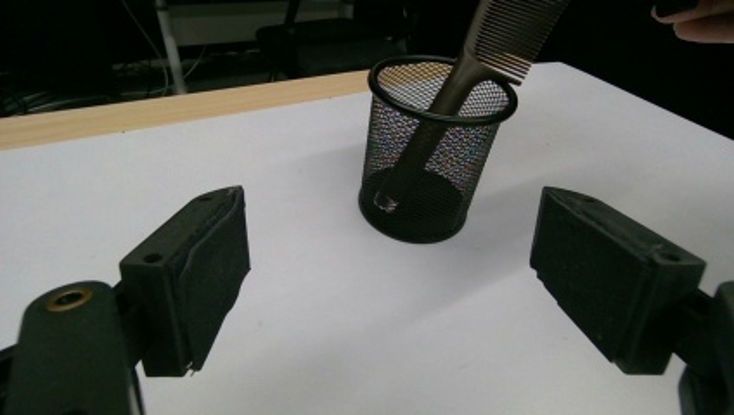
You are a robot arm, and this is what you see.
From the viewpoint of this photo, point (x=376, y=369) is 19.3 centimeters away.
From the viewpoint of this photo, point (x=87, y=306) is 6.2 centimeters away.
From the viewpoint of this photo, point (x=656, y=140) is 41.3 centimeters away.
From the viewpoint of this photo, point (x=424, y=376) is 19.2 centimeters away.
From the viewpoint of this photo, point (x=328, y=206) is 28.0 centimeters away.
